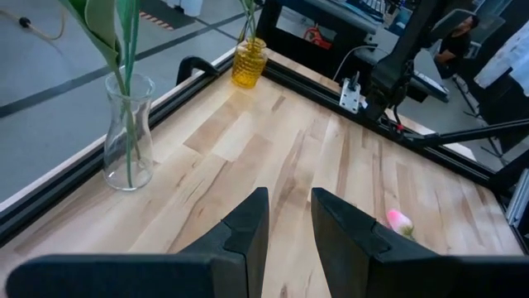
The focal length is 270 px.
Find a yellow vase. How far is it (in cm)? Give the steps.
Location: (250, 59)
Edge pixels: (246, 87), (253, 39)
Apparent size = √((253 - 246)² + (87 - 39)²) = 49 px
Physical size ≈ 10.4 cm
Distance from the camera = focal length × physical size / apparent size = 270 × 10.4 / 49 = 57.3 cm
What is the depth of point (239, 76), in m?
0.605
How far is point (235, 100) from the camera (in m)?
0.564
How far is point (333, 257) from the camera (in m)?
0.081
